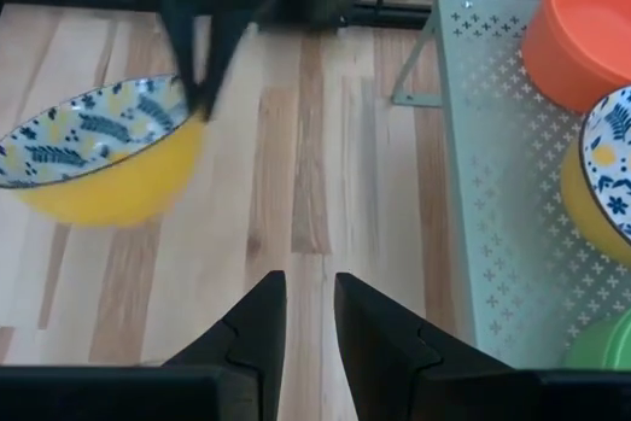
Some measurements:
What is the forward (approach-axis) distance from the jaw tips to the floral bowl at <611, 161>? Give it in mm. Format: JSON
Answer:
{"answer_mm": 163}
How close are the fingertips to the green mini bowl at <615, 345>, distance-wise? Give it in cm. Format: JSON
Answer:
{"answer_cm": 19}
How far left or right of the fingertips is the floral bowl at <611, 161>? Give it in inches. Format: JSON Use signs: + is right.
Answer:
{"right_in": 8}
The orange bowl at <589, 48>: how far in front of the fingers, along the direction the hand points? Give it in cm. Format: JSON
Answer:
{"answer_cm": 18}
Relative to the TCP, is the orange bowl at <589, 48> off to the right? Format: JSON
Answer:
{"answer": true}
